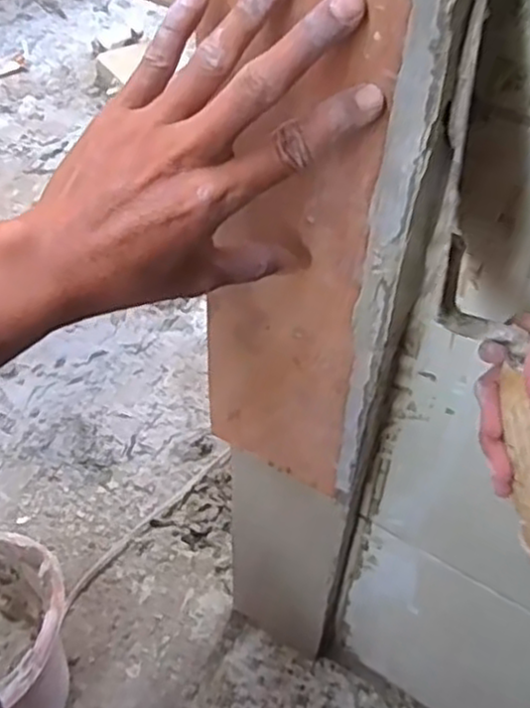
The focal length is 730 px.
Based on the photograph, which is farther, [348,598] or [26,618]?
[26,618]

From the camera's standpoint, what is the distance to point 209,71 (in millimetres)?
311

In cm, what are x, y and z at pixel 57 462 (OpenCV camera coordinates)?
(-31.2, 15.9, 109.4)

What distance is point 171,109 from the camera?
0.319m

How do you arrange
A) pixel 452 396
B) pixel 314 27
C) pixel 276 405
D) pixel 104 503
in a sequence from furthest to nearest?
1. pixel 104 503
2. pixel 276 405
3. pixel 452 396
4. pixel 314 27

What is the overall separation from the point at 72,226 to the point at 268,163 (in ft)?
0.308

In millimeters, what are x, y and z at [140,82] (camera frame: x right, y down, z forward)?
(-58, -126, 327)

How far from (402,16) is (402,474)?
0.361 m

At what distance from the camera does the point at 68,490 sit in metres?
1.072

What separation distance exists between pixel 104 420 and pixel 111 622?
12.63 inches

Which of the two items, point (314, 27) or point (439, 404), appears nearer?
point (314, 27)

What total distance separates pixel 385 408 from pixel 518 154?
0.227 meters

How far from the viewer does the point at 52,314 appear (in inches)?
12.97

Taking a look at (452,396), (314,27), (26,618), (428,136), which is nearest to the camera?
(314,27)

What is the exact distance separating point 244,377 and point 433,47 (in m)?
0.289

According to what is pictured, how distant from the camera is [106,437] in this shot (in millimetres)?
1126

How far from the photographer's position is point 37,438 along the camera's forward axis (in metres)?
1.117

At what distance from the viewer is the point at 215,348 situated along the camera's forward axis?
20.71 inches

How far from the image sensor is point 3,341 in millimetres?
318

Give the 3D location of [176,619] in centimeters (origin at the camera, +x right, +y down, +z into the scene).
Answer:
(-10.9, 31.6, 90.6)

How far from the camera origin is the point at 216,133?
0.313 meters

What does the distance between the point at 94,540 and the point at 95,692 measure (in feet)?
0.699

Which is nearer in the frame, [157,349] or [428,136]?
[428,136]
